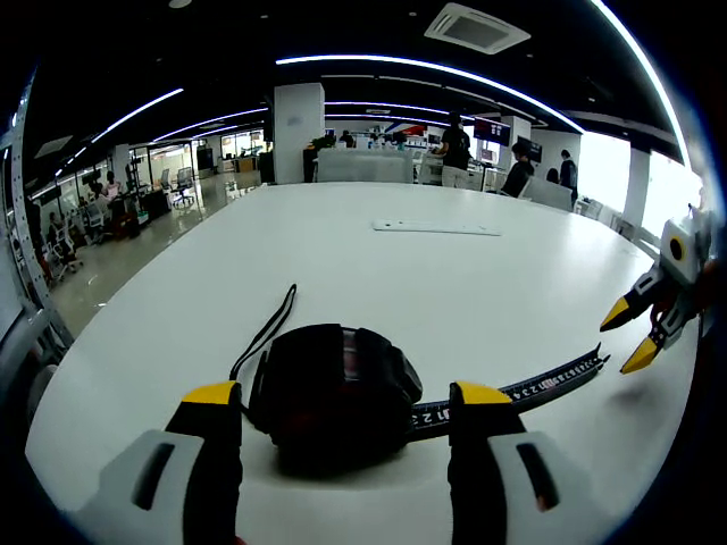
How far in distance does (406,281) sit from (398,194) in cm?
54.9

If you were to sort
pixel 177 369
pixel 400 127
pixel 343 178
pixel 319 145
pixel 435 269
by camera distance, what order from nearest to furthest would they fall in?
pixel 177 369
pixel 435 269
pixel 343 178
pixel 319 145
pixel 400 127

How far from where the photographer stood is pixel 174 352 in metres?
0.178

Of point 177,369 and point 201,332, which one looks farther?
point 201,332

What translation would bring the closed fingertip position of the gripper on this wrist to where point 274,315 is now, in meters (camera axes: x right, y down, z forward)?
(-0.085, -0.020, 0.114)

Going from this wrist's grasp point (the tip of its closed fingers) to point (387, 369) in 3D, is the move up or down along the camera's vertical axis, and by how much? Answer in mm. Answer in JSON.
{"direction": "up", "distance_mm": 20}

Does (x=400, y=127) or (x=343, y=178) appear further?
(x=400, y=127)

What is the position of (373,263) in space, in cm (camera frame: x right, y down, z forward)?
(2.5, -1.7, 33.8)

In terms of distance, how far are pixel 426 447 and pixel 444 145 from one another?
3.275 meters

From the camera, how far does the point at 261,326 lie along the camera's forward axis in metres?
0.223

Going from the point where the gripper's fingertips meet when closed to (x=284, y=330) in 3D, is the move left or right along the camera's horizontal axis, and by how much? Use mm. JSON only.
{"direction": "left", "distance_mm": 72}

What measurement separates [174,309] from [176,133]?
708.7 centimetres

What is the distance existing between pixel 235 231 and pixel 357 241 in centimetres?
26.7

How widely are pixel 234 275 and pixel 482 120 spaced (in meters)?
3.931

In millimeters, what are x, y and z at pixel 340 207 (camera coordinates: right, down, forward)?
(-40, -178, 600)

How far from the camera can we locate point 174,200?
12.686ft

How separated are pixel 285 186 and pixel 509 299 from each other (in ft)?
2.996

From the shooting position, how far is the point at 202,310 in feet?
0.778

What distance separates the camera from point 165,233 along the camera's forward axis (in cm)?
256.6

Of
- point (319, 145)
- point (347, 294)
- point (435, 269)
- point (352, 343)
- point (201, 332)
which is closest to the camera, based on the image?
point (352, 343)

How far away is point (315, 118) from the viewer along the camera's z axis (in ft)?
14.092

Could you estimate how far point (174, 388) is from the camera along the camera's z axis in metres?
0.144

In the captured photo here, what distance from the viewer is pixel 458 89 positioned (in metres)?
3.849

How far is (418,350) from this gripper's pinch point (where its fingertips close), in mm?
101

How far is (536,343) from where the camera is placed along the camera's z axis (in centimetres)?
19.5

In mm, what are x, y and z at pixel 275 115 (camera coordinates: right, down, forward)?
(-1755, -3529, 4171)

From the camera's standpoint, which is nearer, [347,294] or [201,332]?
[201,332]
